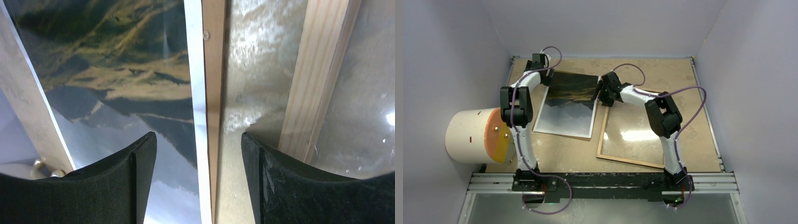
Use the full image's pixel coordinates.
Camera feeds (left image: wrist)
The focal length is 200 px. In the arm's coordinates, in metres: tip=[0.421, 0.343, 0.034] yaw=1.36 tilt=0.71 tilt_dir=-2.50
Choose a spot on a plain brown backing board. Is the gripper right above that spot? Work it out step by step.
Plain brown backing board: pixel (213, 69)
Going straight down, the gripper lands at: (210, 126)
Error right in the picture ≈ 0.003 m
Error up in the picture ≈ 0.046 m
Picture right, in the arm's axes = (cos(yaw), sin(yaw)) = (cos(1.36), sin(1.36)) = (0.209, 0.978)
Picture up, in the arm's axes = (-sin(yaw), cos(yaw)) = (-0.978, 0.209)
Move = error right × picture right + error up × picture up = 0.003 × (0.209, 0.978) + 0.046 × (-0.978, 0.209) = (-0.044, 0.013) m
Target = tip + move = (0.421, 0.343) + (-0.044, 0.013) = (0.377, 0.356) m
Length of the move = √((-0.044)² + 0.013²) = 0.046 m
Lined up (within 0.02 m)? 0.046 ≥ 0.02, so no
